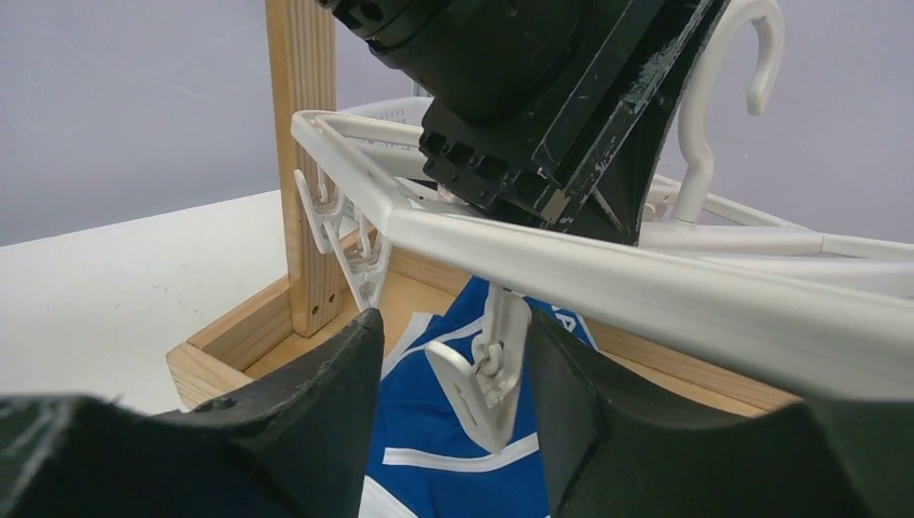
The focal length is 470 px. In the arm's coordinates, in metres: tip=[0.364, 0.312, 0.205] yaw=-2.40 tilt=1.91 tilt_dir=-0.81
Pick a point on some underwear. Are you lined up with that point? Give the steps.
Underwear: at (431, 433)
Spot straight below the gripper: (451, 313)
Offset right in the image ≈ -0.005 m
Offset up in the image ≈ 0.051 m, after correcting for the viewing angle (in raw pixels, the point is below the landing spot)
Image right, in the arm's axes = (cos(yaw), sin(yaw)) = (cos(-2.40), sin(-2.40)) = (-0.737, -0.675)
Image up, in the arm's axes = (-sin(yaw), cos(yaw)) = (0.675, -0.737)
Move = offset right * image right + offset up * image up = -0.005 * (-0.737, -0.675) + 0.051 * (0.675, -0.737) = (0.038, -0.034) m
Target = tip + move = (0.364, 0.312) + (0.038, -0.034) = (0.402, 0.278) m
Length of the move = sqrt(0.038^2 + (-0.034)^2) = 0.051 m
Lined up (within 0.02 m)? 0.051 >= 0.02, so no
